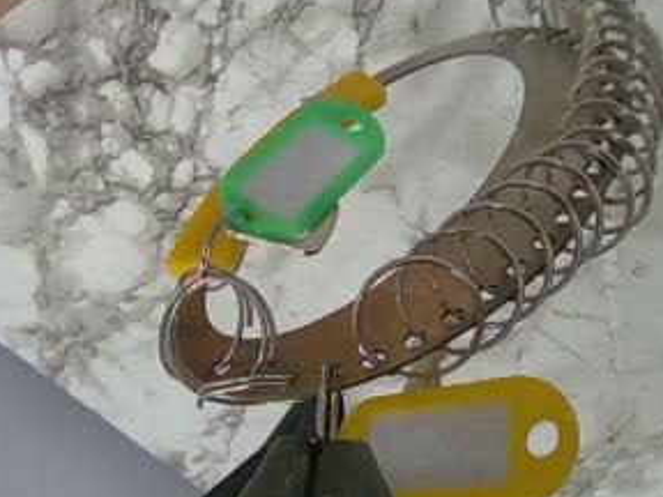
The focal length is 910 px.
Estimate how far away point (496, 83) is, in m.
0.357
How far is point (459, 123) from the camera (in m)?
0.378
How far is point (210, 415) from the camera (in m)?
0.648
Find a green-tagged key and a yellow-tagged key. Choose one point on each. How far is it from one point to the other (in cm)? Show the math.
Green-tagged key: at (279, 192), depth ≈ 18.9 cm
Yellow-tagged key: at (475, 445), depth ≈ 17.1 cm
Offset in the image plane ≈ 6.4 cm
Depth offset = 18.9 − 17.1 = 1.8 cm
Total distance = √(offset in the image plane² + depth offset²) = √(6.4² + 1.8²) = 6.6 cm
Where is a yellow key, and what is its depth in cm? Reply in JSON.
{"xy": [355, 88], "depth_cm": 20.5}
